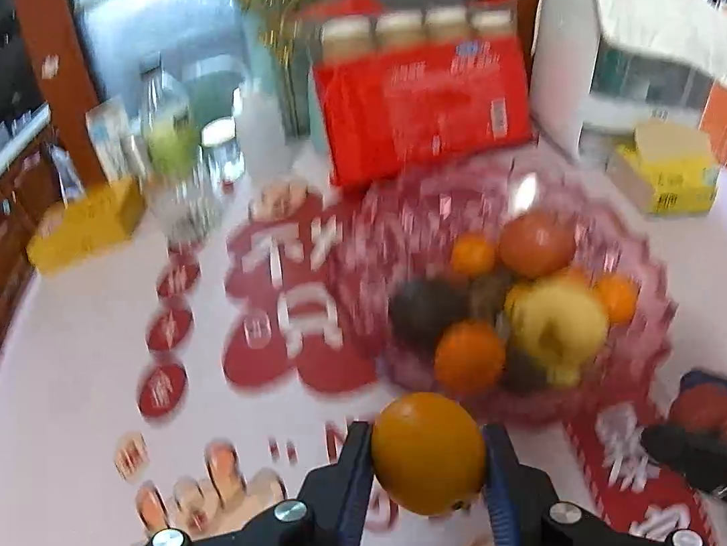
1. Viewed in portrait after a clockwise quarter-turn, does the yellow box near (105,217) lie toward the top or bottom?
top
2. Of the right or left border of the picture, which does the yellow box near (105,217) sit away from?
right
